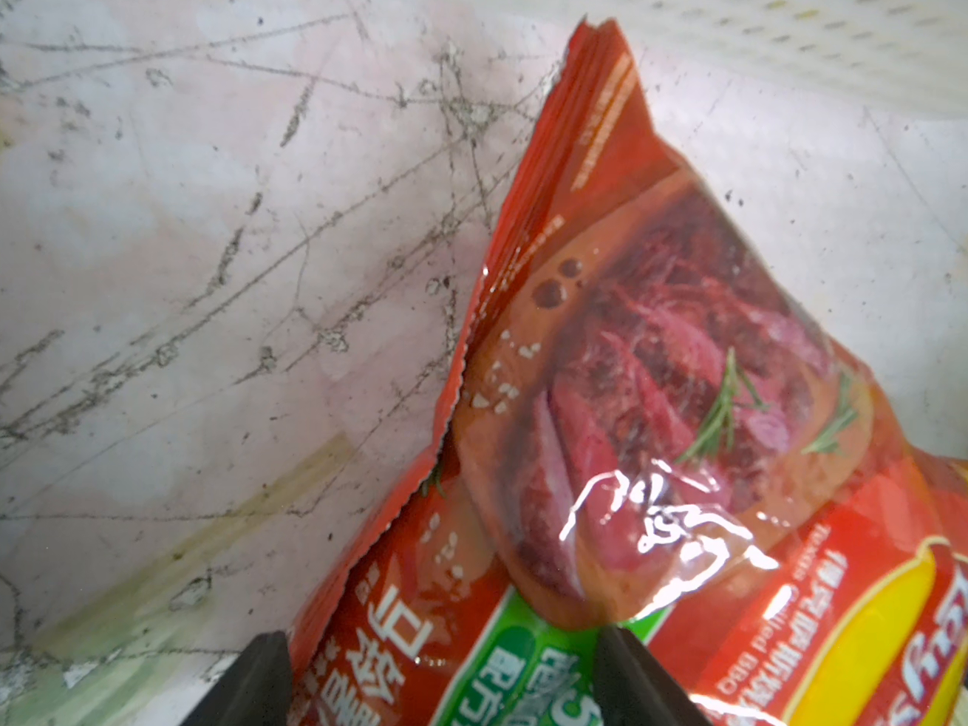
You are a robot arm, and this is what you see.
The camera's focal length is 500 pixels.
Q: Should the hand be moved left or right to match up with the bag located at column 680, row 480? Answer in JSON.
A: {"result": "right"}
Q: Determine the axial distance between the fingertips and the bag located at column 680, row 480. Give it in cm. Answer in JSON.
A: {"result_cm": 1.3}
